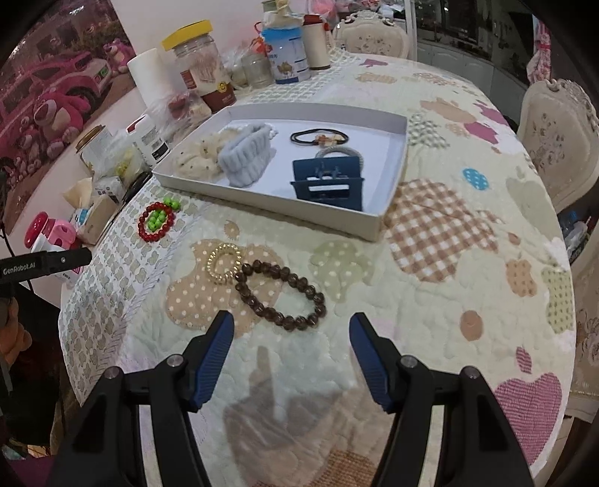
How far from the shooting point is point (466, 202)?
19.6 cm

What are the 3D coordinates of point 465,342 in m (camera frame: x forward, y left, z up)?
(0.132, -0.139, -0.069)

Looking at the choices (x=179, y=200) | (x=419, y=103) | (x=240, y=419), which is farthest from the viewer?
(x=419, y=103)

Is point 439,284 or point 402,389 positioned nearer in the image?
point 402,389

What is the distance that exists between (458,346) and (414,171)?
0.200 metres

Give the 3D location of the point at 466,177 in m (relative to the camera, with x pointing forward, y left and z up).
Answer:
(0.213, -0.225, 0.101)

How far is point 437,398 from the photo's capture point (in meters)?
0.059

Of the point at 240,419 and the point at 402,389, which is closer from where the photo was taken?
the point at 402,389

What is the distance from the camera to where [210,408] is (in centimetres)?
14.7

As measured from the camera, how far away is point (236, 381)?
15.7cm

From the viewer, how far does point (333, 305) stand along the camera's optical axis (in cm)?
17.4

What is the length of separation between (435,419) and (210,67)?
67.4 centimetres

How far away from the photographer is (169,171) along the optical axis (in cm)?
32.6

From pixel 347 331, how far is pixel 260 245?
0.373ft

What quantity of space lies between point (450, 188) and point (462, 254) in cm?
8.9

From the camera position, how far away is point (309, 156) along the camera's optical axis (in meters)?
0.272

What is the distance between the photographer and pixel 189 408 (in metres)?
0.061

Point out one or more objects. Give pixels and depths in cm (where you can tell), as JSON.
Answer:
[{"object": "gold ring", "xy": [224, 264]}, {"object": "cream scrunchie", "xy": [194, 159], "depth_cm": 28.3}, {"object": "white tray", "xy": [396, 157]}, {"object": "grey scrunchie", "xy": [245, 157], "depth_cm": 24.2}, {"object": "brown bracelet", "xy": [281, 295]}]
